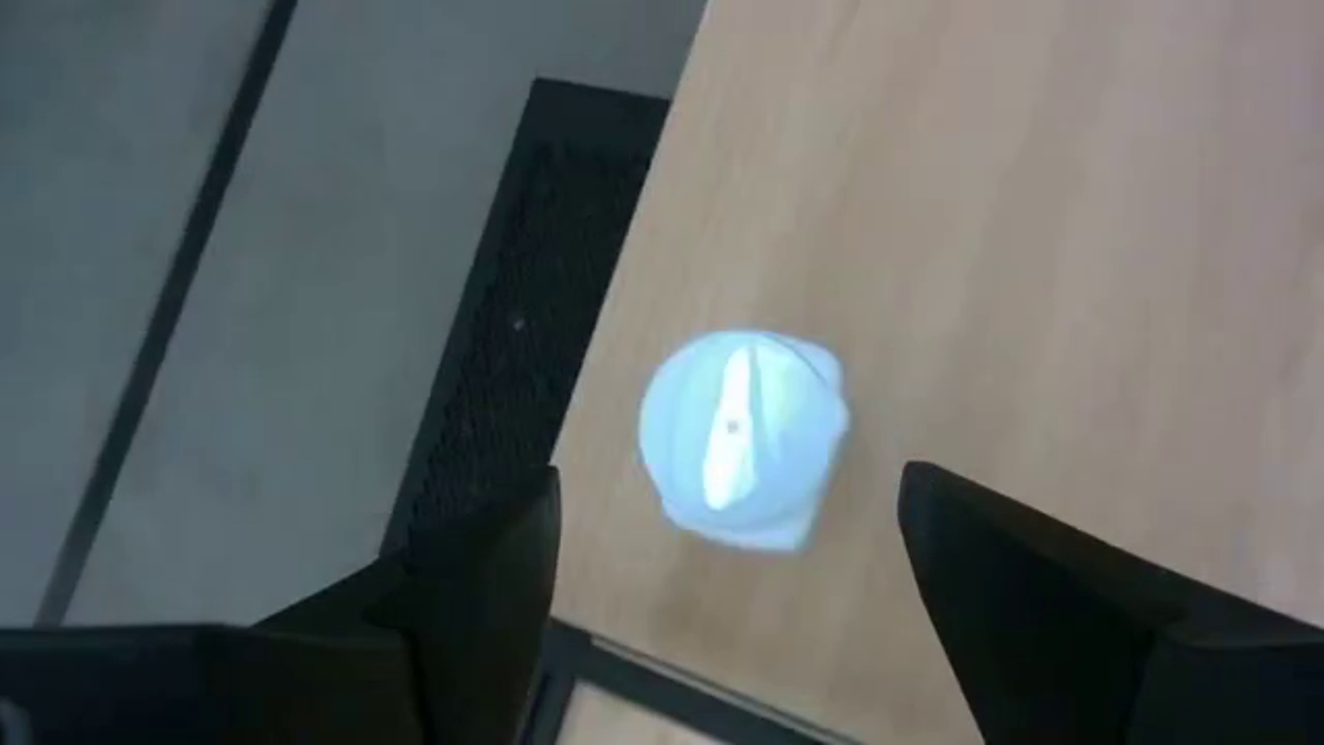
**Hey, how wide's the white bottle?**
3.9 centimetres

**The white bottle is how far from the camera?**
It's about 12.7 centimetres away.

